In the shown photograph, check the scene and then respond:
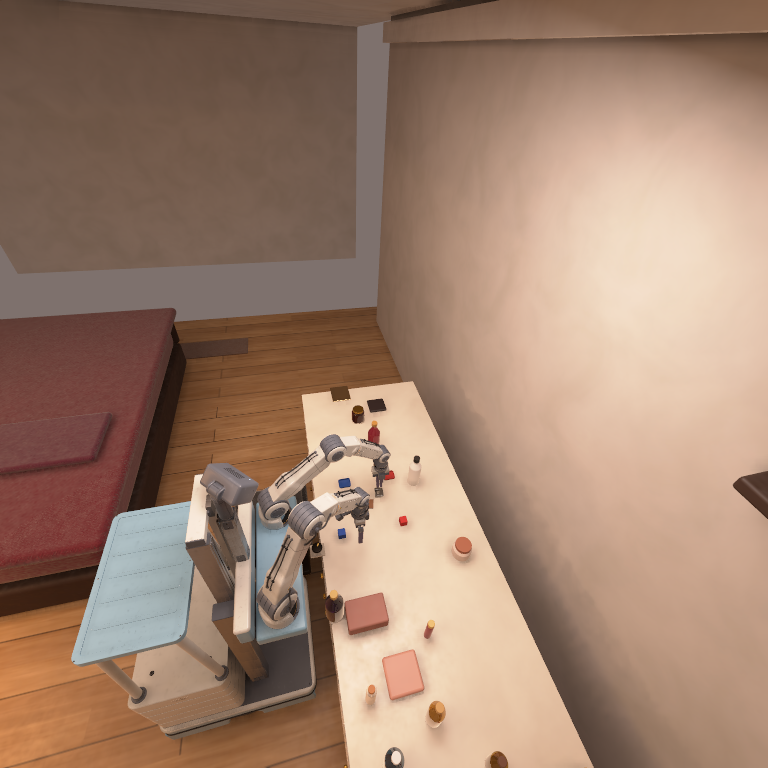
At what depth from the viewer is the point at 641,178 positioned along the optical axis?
113.5 cm

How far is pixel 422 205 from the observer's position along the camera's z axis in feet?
9.364

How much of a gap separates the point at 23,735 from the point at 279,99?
19.532 feet

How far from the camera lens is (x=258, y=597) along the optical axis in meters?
1.266

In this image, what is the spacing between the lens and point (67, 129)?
4434 mm

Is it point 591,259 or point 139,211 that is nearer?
point 591,259

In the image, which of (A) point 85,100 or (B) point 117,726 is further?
(A) point 85,100

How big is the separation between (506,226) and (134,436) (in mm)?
2504

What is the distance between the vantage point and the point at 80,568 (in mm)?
2154

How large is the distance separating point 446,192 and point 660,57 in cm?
147.2

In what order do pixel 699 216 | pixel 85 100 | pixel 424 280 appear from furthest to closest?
pixel 85 100, pixel 424 280, pixel 699 216

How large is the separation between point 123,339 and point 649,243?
3.599 m

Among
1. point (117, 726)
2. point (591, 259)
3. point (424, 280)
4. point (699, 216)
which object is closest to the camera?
point (699, 216)

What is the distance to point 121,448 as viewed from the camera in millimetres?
2343

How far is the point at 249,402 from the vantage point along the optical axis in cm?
360.0

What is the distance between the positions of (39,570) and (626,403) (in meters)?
2.886

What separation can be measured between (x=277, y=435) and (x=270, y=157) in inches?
154.81

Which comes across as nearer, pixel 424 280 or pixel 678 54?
pixel 678 54

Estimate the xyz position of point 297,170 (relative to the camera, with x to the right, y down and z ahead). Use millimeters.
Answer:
(-1189, -2934, 5267)

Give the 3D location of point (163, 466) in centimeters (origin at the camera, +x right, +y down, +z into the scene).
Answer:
(-171.0, 64.0, 297.2)

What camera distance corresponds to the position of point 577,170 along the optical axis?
136.9 cm

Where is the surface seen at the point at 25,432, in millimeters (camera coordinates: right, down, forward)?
(-2183, 295, 2333)

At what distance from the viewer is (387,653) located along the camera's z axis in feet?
4.783
